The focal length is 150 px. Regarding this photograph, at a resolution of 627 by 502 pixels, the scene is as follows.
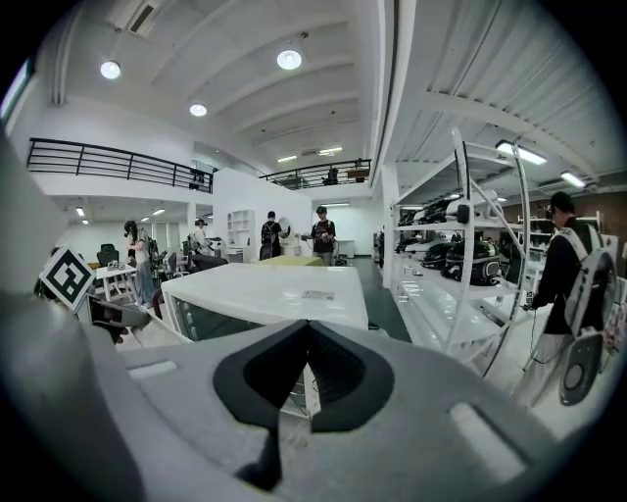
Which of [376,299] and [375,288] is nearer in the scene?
[376,299]

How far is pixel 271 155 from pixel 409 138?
21.997 ft

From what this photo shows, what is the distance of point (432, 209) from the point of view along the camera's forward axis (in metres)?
1.15

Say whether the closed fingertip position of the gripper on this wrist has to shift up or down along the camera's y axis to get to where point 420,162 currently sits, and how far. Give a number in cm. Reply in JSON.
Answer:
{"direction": "up", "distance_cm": 192.4}

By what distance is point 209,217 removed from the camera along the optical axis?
505.7cm

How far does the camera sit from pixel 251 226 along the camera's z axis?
4192mm

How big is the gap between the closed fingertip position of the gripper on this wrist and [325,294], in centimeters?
11.6

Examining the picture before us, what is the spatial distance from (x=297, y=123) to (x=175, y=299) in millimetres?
6817

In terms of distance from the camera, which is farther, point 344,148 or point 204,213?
point 344,148

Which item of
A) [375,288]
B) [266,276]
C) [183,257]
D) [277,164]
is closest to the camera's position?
[266,276]

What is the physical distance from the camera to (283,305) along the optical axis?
186mm

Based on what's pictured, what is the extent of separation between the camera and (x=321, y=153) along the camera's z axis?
613.0 cm

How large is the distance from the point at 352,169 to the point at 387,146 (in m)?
3.52

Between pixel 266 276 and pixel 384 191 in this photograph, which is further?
pixel 384 191

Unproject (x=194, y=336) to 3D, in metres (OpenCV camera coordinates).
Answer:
(-0.298, 0.229, 0.288)

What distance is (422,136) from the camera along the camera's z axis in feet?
5.43

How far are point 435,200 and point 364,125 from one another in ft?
15.84

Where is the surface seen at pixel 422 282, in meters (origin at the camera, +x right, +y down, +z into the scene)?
(1.672, 0.521, 1.867)

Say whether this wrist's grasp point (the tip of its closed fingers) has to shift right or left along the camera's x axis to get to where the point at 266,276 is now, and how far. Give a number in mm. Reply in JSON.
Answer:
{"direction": "left", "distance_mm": 90}

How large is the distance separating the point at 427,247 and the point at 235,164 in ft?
24.47

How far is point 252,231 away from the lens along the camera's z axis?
13.807ft

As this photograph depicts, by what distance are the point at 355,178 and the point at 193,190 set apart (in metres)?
5.63

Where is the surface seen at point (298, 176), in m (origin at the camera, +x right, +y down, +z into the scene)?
(-0.474, -2.749, 5.399)

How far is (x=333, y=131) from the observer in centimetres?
532.3

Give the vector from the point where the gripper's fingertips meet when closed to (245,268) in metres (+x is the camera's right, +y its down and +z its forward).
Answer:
(-0.182, 0.006, 0.301)

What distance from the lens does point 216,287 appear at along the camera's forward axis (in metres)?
0.25

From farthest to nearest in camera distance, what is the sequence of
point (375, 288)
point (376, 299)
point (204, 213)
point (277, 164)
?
point (277, 164) > point (204, 213) > point (375, 288) > point (376, 299)
